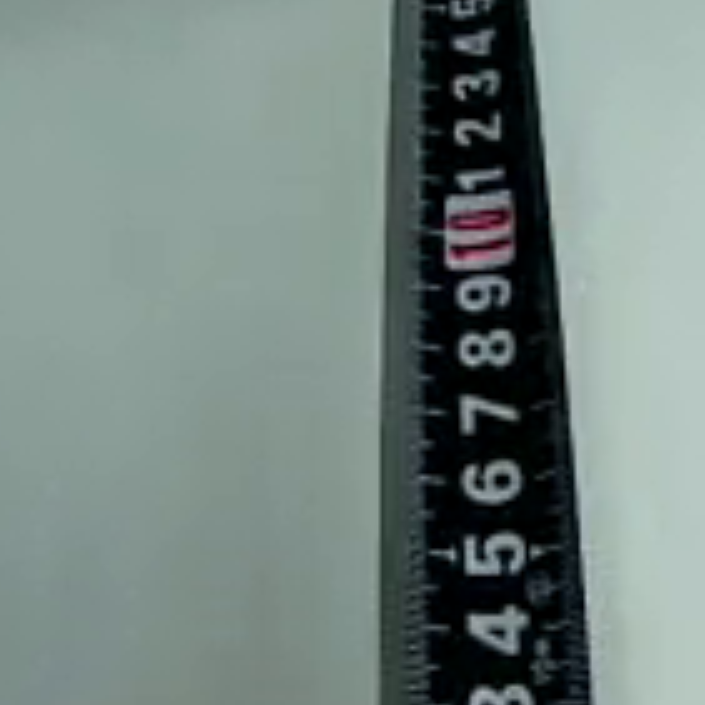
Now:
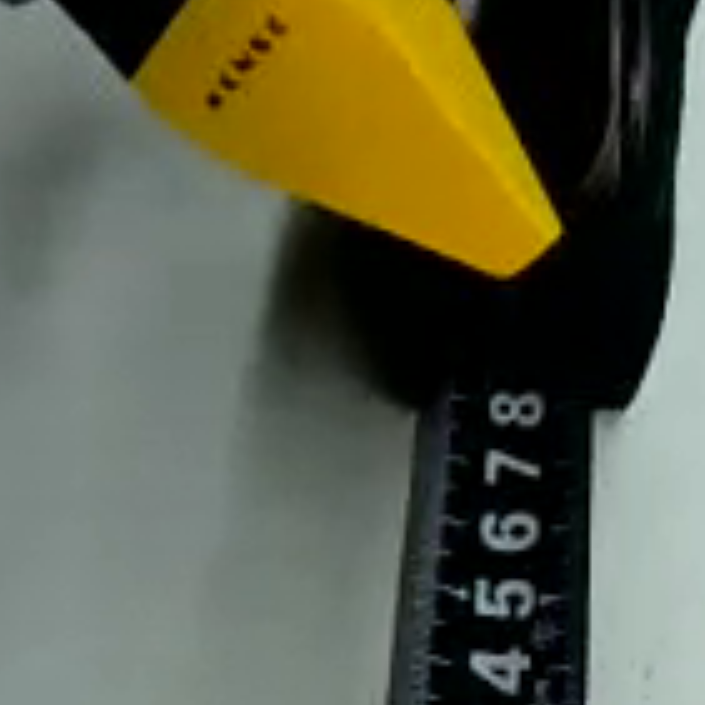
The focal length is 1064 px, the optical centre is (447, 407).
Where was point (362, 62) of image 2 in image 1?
out of view
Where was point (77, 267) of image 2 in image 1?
out of view
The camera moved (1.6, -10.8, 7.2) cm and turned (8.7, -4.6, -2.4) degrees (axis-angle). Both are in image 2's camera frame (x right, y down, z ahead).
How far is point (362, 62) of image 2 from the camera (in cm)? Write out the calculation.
Match in image 1: out of view, so can't triangulate
Depth by eye ≈ 10.5 cm
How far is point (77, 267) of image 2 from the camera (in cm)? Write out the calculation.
Match in image 1: out of view, so can't triangulate
Depth by eye ≈ 19.3 cm
